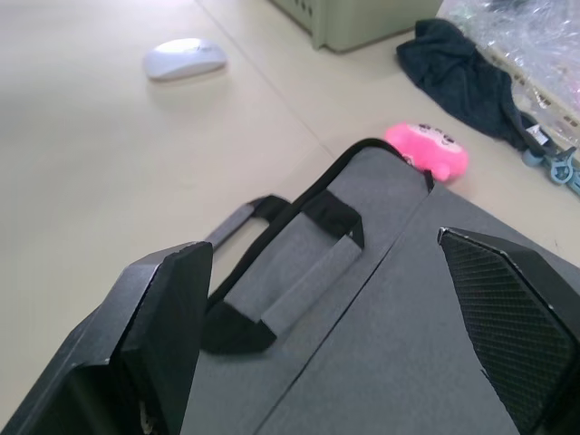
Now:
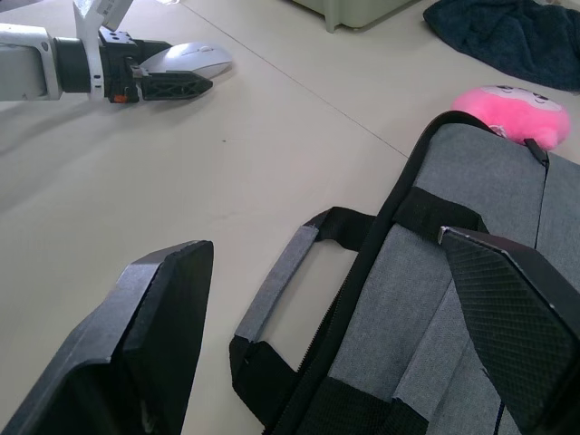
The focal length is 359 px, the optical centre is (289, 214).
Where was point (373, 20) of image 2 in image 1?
[352, 46]
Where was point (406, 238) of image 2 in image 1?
[305, 223]
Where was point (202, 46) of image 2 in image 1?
[203, 45]
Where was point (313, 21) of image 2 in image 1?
[303, 37]
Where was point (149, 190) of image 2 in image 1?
[135, 156]
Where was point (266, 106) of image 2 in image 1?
[243, 105]
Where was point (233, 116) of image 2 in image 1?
[214, 109]
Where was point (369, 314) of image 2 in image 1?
[261, 267]
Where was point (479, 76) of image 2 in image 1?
[425, 111]
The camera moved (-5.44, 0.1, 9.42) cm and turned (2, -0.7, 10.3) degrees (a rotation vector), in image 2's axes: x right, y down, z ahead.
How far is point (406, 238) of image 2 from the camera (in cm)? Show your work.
Same point in image 1: (305, 223)
Lens distortion: small
Corrected for the turn = (305, 223) rotated by (-2, 0.7, -10.3) degrees = (312, 232)
Parallax in x = 312 - 406 = -94 px
Pixels from centre = 312 - 289 = 23 px
Depth = (focal length * move right - pixels from centre * move ahead) / parallax = (359 * (-5.44) - 23 * 9.42) / (-94) = (-1952.96 - 216.66) / (-94) = -2169.62 / (-94) = 23.1 cm
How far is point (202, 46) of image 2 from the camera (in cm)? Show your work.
Same point in image 1: (203, 45)
Lens distortion: small
Corrected for the turn = (203, 45) rotated by (-2, 0.7, -10.3) degrees = (182, 78)
Parallax in y = 78 - 46 = 32 px
Pixels from centre = 78 - 214 = -136 px
Depth = (focal length * move down - pixels from centre * move ahead) / parallax = (359 * 0.1 - (-136) * 9.42) / 32 = (35.9 - (-1281.12)) / 32 = 1317.02 / 32 = 41.2 cm
